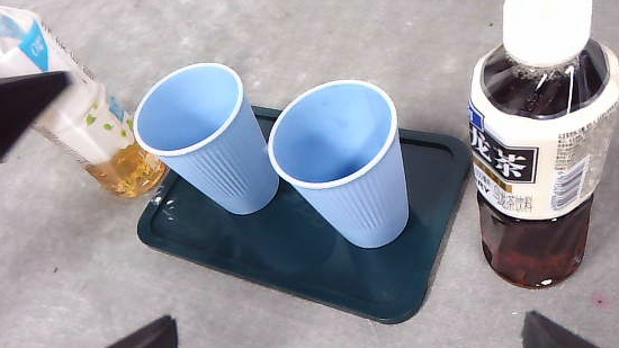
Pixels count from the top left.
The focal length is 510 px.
To slide the dark tea bottle at (545, 90) toward the centre of the photo, which side of it should you push on, left or right? -> right
If the dark tea bottle at (545, 90) were shoved to the left across the picture, would it head toward the middle or the edge? -> the middle
